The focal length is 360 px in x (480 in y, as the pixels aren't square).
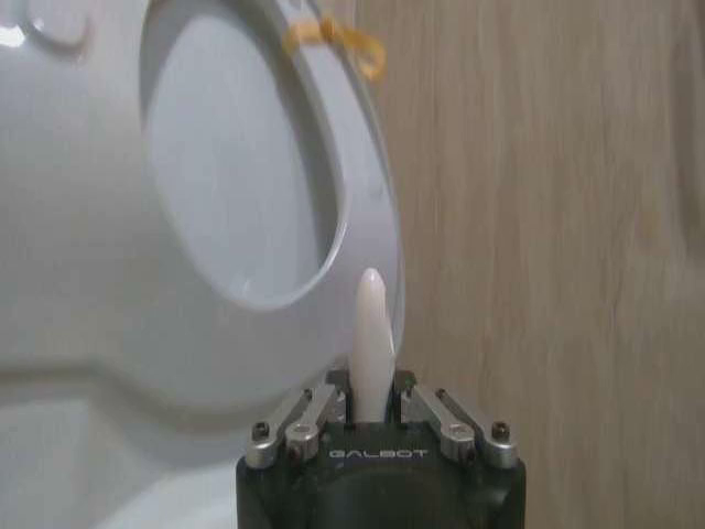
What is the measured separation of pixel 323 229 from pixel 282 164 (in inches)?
3.07

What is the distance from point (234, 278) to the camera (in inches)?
13.29

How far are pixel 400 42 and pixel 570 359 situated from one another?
664 mm

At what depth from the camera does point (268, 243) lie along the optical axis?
1.260 feet

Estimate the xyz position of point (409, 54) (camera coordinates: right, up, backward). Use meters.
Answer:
(0.136, 0.391, -0.860)

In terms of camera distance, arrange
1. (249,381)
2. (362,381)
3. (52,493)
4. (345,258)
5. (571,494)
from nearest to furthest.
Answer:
(362,381), (52,493), (249,381), (345,258), (571,494)

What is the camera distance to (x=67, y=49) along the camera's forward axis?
0.738 feet

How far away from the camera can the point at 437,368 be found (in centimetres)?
71.6

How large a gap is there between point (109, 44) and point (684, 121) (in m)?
0.685

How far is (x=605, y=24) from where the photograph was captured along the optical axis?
1.894ft

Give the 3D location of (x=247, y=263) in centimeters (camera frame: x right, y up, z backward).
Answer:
(-10.6, 0.4, -35.8)

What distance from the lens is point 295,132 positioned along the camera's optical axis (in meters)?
0.438

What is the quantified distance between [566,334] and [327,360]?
434mm

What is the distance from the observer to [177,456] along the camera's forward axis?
0.855ft

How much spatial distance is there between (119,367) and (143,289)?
41 mm

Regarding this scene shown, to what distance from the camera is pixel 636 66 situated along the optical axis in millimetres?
541

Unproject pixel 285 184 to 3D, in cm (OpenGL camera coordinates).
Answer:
(-8.0, 7.5, -41.9)

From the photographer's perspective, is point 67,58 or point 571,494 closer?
point 67,58

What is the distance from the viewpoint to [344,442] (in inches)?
5.01

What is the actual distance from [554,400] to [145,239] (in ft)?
1.947

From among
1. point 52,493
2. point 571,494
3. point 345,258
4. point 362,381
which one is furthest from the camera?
point 571,494

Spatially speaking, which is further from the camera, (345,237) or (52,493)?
(345,237)

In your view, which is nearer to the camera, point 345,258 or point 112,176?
point 112,176
